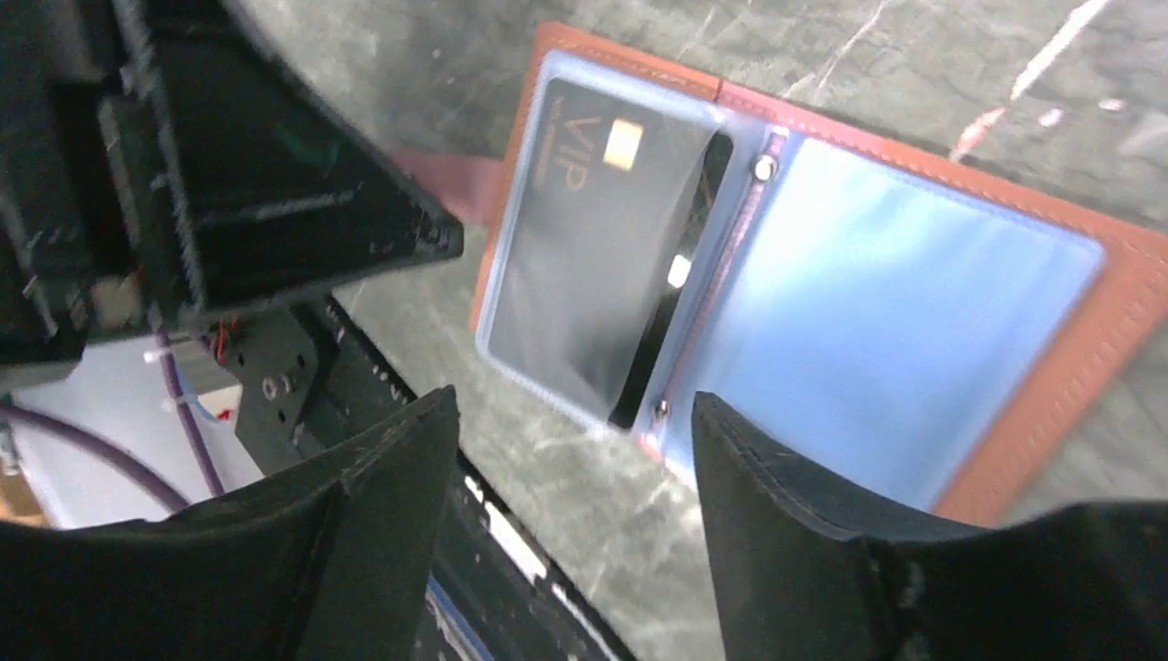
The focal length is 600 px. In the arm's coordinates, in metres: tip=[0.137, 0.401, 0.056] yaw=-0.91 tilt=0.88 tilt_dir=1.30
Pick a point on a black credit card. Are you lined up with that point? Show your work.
Black credit card: pixel (626, 165)
Where the gripper would land if lowered vertically: (620, 382)
Offset right in the image ≈ 0.003 m
Offset up in the image ≈ 0.058 m
Image right, in the arm's axes = (cos(yaw), sin(yaw)) = (cos(-0.91), sin(-0.91)) = (0.614, -0.790)
Image up, in the arm's axes = (-sin(yaw), cos(yaw)) = (0.790, 0.614)
Move = offset right × image right + offset up × image up = 0.003 × (0.614, -0.790) + 0.058 × (0.790, 0.614) = (0.048, 0.033) m
Goal = tip + move = (0.137, 0.401) + (0.048, 0.033) = (0.185, 0.434) m
Distance to move = √(0.048² + 0.033²) = 0.058 m
Lined up (within 0.02 m)? 0.058 ≥ 0.02, so no
